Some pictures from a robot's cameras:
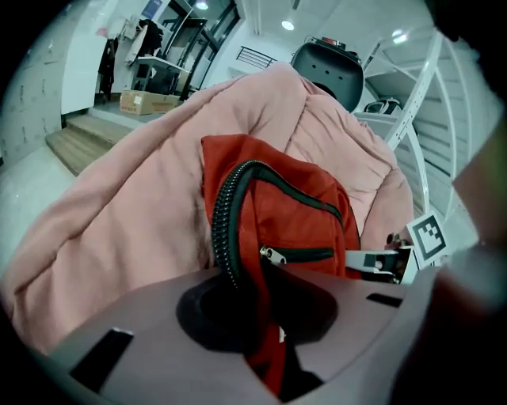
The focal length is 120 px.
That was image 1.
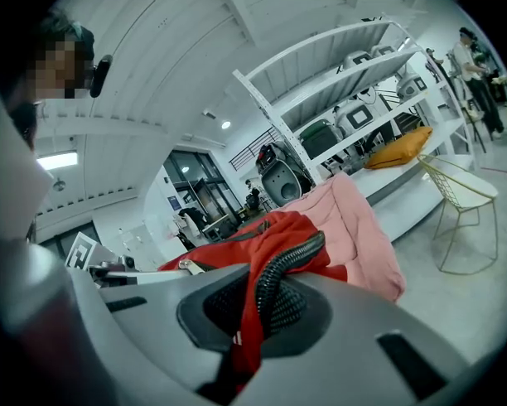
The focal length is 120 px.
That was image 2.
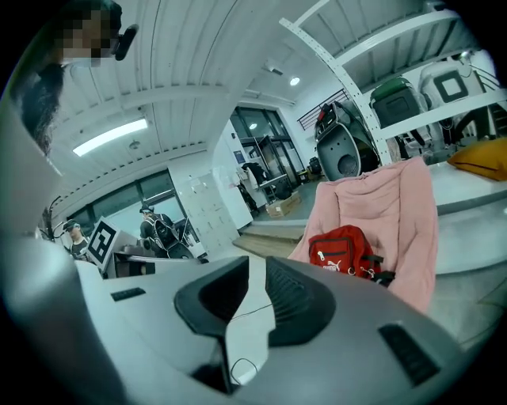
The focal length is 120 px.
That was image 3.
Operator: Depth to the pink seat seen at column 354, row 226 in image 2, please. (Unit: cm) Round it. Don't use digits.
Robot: fifty-six centimetres
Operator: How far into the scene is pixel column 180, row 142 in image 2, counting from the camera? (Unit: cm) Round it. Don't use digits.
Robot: four hundred eighty centimetres
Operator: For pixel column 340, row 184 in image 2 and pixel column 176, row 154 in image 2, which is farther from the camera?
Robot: pixel column 176, row 154 in image 2
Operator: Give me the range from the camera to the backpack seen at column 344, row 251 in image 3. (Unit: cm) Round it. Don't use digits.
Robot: forty-four centimetres
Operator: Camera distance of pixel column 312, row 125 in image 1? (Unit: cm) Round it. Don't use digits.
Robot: twenty-six centimetres
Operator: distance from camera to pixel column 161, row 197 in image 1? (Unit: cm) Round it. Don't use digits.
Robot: six centimetres
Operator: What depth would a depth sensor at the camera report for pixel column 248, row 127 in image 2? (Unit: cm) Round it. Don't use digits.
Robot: five hundred ninety-seven centimetres
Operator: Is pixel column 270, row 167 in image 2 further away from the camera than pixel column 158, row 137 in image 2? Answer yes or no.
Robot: no
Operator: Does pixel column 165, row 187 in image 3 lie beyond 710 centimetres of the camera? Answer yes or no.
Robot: no
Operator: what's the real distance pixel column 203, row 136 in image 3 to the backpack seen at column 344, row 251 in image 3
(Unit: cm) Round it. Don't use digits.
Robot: three hundred sixty-seven centimetres
